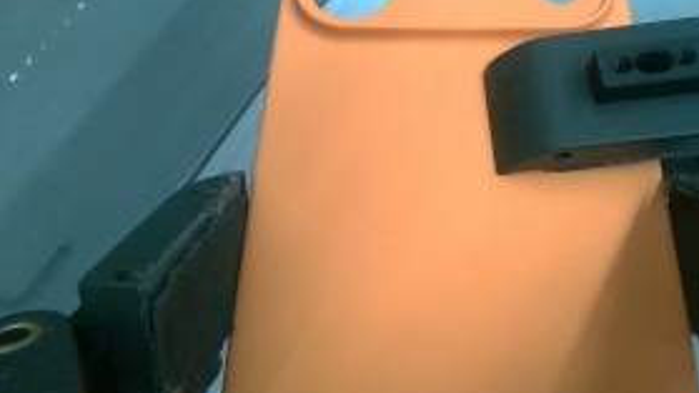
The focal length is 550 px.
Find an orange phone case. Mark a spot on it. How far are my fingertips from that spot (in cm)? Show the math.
Where the fingertips would meet: at (455, 206), depth ~ 11.4 cm
Orange phone case: at (462, 336), depth ~ 8.3 cm
Ahead = object depth - fingertip depth = 8.3 - 11.4 = -3.1 cm
Right of the fingertips ~ -0.1 cm
Down from the fingertips ~ 1.8 cm
Total distance = sqrt(ahead**2 + right**2 + down**2) = sqrt((-3.1)**2 + (-0.1)**2 + 1.8**2) = 3.6 cm
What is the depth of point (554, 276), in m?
0.085
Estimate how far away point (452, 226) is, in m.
0.088
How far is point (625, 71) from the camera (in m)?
0.079
